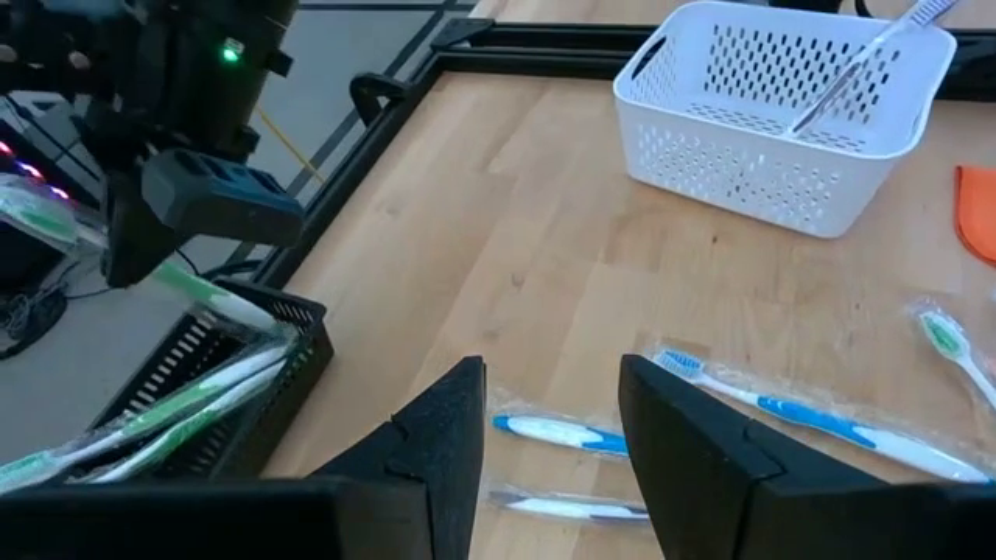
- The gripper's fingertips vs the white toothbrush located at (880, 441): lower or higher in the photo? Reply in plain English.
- In the photo, the gripper's fingertips appear higher than the white toothbrush located at (880, 441).
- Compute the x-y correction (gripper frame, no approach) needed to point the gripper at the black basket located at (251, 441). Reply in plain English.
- 0.168 metres to the left and 0.144 metres down, then it's aligned.
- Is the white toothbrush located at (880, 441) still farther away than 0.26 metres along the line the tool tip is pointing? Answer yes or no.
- no
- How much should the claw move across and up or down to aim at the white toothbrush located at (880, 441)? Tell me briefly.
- About 0.196 metres to the right and 0.118 metres down.
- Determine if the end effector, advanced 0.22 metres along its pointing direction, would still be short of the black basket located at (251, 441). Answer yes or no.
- no
